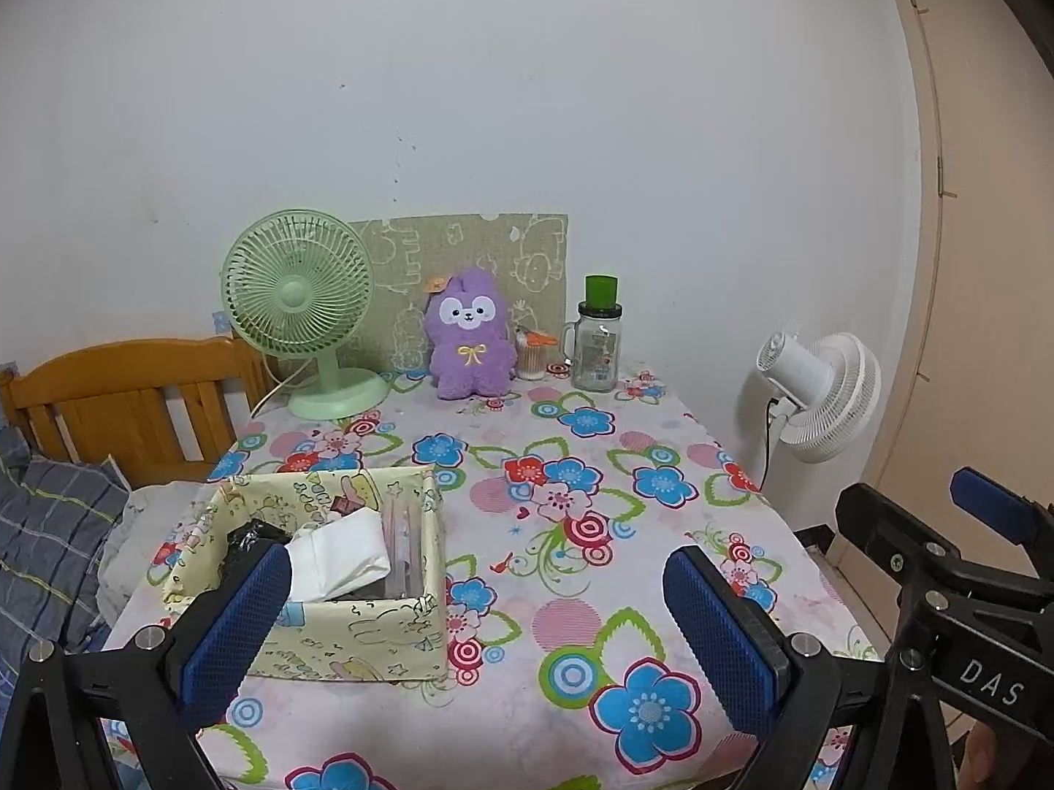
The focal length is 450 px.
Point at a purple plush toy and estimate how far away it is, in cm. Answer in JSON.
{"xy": [475, 354], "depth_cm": 70.3}
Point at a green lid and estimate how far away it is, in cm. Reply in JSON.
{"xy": [597, 288], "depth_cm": 66.5}
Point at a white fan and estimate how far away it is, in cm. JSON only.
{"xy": [828, 383], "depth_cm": 69.0}
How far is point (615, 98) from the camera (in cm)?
63.2
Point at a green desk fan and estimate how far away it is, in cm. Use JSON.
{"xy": [296, 274], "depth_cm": 53.8}
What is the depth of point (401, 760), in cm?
23.4
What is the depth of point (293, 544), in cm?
33.2
